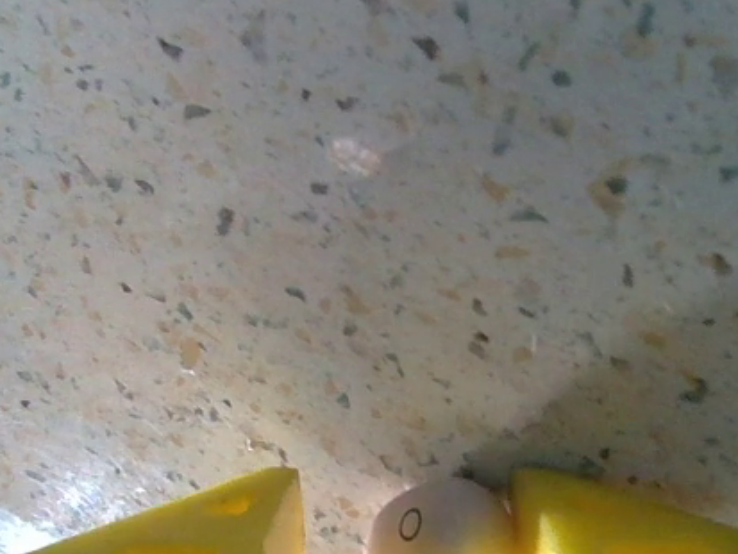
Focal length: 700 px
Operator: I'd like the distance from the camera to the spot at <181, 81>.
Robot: Approximately 8.2 cm
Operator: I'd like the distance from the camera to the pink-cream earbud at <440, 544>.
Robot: Approximately 8.6 cm
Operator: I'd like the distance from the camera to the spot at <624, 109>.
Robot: Approximately 6.4 cm
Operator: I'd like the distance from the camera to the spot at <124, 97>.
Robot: Approximately 8.6 cm
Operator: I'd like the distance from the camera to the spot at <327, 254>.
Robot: Approximately 8.6 cm
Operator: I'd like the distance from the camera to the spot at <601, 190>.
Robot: Approximately 6.9 cm
